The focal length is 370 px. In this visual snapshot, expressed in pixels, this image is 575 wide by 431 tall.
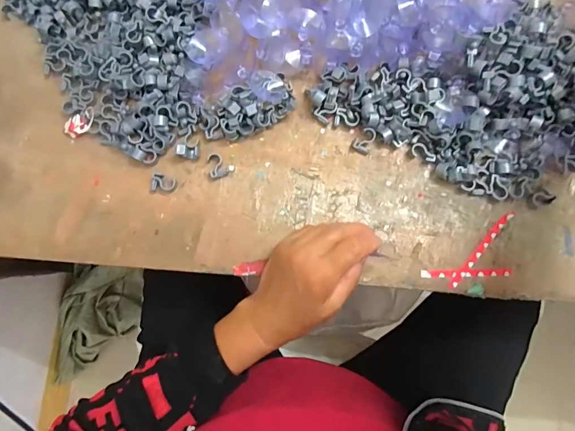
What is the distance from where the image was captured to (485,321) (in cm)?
55.2

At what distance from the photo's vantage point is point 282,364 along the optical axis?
463 millimetres

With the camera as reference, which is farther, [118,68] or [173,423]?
[118,68]

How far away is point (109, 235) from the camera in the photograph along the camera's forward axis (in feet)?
1.202

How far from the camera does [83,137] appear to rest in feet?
1.237

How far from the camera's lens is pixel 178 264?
369 millimetres

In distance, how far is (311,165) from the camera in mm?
387

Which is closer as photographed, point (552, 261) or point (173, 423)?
point (173, 423)

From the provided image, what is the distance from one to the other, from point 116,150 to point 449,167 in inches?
13.68

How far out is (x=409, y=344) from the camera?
0.585m

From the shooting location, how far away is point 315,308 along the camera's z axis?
318mm

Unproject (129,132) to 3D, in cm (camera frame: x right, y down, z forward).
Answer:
(-16.5, -8.7, 37.0)

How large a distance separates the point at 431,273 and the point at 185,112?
0.297 m

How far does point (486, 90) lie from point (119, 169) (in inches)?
14.99

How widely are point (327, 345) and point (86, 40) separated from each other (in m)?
0.581

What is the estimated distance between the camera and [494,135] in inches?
15.47

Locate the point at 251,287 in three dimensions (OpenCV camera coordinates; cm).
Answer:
(-3.7, 7.0, 36.8)

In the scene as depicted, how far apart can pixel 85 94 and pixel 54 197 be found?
11.5 cm

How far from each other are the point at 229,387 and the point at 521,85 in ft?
1.342

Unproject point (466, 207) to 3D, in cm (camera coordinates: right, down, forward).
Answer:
(18.2, -0.9, 39.0)

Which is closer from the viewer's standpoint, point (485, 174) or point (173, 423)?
point (173, 423)
